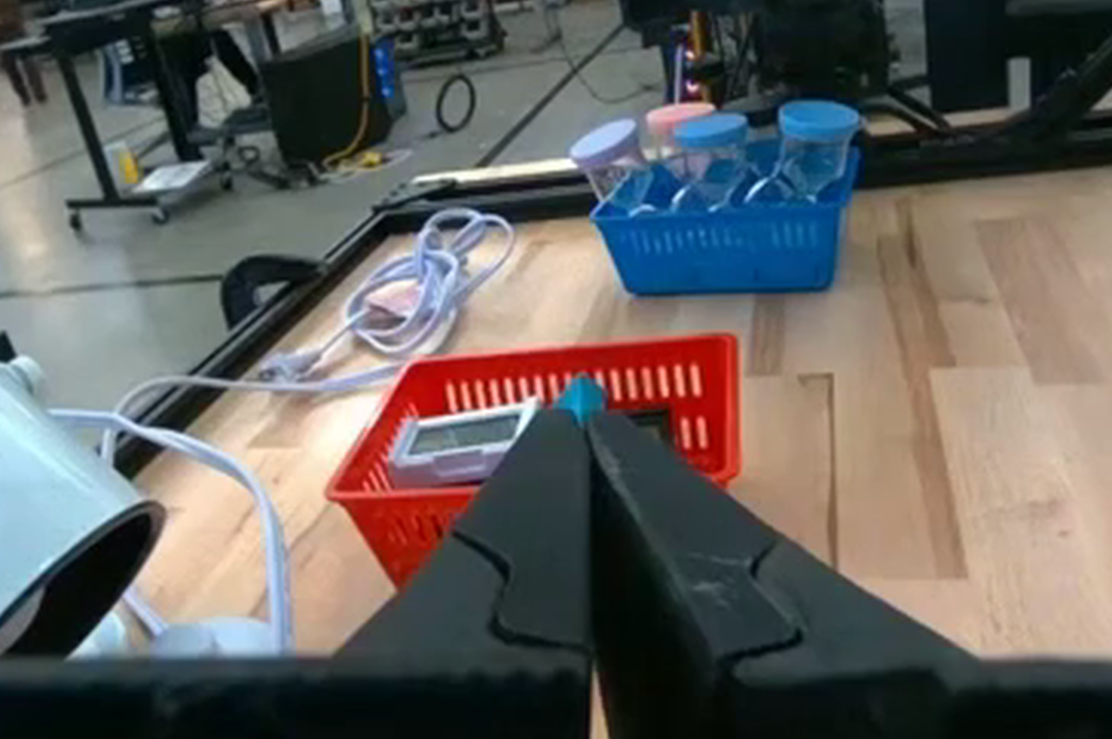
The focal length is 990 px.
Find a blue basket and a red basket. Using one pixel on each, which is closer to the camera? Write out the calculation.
Blue basket: pixel (759, 248), depth ≈ 58.4 cm
Red basket: pixel (670, 374), depth ≈ 43.5 cm
Compare the depths: 43.5 < 58.4
Closer: red basket
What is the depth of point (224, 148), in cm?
451.8
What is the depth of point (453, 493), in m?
0.354
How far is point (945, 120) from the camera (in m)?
0.752
